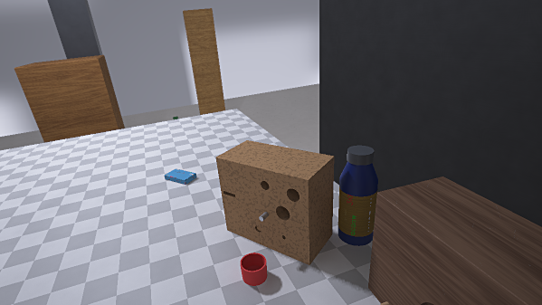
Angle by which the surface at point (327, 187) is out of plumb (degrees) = 0
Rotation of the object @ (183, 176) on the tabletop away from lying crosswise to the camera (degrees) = 29
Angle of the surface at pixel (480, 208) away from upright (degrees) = 90
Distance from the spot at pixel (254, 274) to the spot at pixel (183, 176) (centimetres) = 31
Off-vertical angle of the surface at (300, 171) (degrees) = 90
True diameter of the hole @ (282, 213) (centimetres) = 2
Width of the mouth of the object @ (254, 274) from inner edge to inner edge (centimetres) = 3
